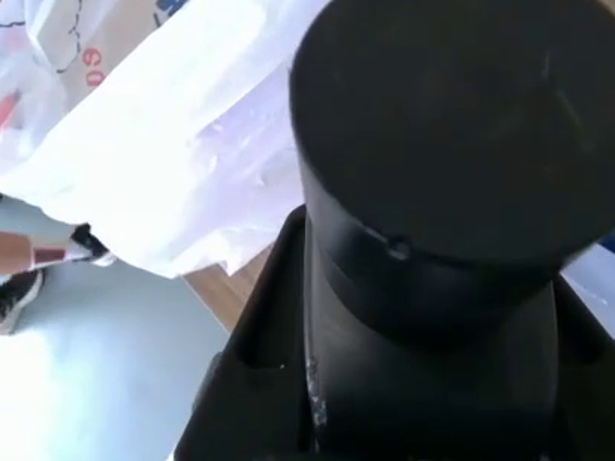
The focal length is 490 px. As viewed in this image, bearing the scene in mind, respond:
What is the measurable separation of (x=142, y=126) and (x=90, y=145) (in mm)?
30

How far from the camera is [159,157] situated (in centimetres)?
23.9

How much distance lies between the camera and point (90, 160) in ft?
0.792

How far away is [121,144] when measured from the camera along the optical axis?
0.762 ft

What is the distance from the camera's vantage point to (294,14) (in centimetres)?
19.4

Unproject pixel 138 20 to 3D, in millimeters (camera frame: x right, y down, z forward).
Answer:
(-107, -136, 324)

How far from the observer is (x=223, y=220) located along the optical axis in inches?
10.60

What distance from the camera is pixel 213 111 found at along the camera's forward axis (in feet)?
0.721

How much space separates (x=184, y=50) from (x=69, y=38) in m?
0.154

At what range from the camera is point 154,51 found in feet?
0.688

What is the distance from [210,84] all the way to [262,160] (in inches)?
2.11

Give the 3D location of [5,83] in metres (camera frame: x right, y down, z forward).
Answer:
(-0.178, -0.088, 0.306)

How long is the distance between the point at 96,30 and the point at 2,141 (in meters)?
0.090

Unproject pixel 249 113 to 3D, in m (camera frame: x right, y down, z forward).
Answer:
(-0.026, -0.054, 0.228)

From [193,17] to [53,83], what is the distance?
15.7 centimetres

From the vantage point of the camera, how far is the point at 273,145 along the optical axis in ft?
0.812

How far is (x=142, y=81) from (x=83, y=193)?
7.9cm

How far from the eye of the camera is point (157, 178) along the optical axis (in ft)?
0.822
